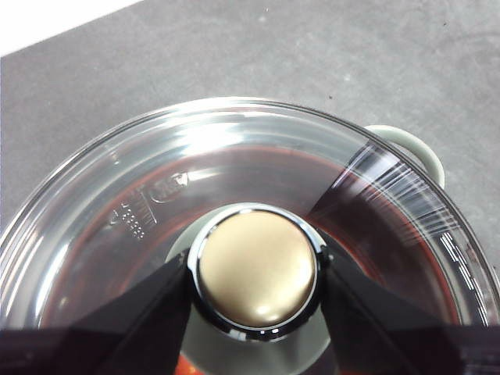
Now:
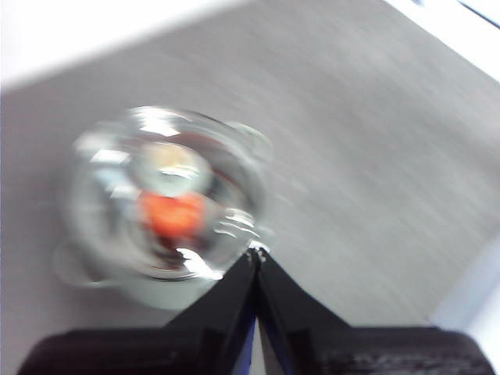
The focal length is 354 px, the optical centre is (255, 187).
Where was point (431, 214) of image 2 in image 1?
out of view
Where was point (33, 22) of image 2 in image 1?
out of view
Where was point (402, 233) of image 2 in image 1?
out of view
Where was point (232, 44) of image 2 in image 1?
out of view
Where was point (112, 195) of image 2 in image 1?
hidden
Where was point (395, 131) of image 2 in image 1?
out of view
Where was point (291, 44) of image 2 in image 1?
out of view
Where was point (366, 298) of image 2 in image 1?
out of view
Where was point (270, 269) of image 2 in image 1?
on the gripper
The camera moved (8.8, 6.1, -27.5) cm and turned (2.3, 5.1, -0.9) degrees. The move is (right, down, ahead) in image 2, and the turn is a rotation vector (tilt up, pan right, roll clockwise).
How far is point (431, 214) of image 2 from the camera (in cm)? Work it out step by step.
Same point in image 1: out of view, so can't triangulate
Depth ~ 63.1 cm
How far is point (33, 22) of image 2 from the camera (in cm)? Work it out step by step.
Same point in image 1: out of view, so can't triangulate
Depth ~ 63.2 cm
